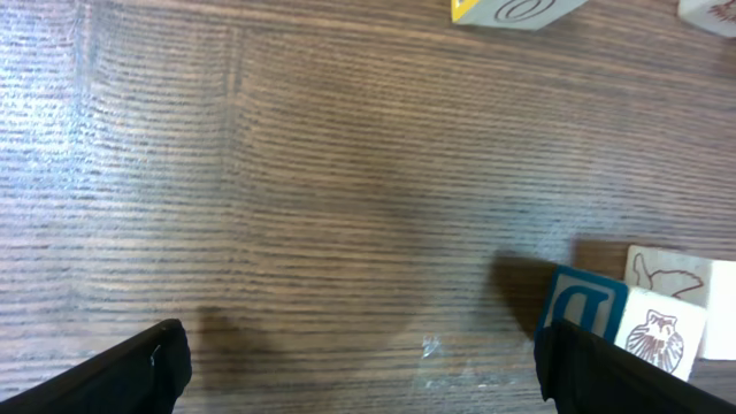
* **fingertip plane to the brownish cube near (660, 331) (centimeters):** 0.8
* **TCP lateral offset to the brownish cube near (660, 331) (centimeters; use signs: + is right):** 8.4
